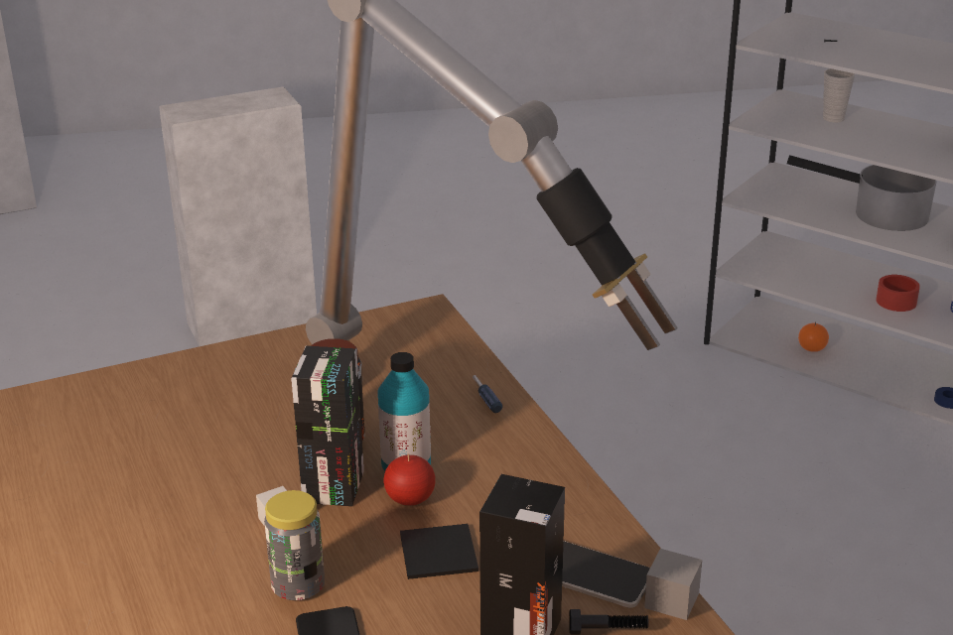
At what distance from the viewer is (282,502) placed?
159.7cm

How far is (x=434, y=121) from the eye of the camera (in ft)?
15.676

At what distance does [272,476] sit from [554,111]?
319.5 centimetres

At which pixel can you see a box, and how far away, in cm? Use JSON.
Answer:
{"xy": [329, 424], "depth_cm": 172.4}

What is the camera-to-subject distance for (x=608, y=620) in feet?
5.158

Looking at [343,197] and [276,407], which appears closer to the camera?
[343,197]

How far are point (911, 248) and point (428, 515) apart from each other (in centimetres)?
170.6

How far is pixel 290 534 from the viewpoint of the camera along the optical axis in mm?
1576

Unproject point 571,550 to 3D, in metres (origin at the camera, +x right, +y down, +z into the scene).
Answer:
(0.116, 0.286, 1.695)

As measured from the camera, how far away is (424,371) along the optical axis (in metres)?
2.068

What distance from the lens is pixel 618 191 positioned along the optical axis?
427.0cm

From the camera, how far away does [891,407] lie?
10.599ft

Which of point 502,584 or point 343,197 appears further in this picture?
point 343,197

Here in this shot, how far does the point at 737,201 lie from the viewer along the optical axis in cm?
328.3

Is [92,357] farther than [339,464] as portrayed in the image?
Yes

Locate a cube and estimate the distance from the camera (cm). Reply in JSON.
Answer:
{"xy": [673, 583], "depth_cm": 158.1}

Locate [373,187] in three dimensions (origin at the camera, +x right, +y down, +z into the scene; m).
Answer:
(-0.321, -0.408, 4.315)

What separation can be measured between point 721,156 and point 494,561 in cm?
192.4

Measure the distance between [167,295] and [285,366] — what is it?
173.5 centimetres
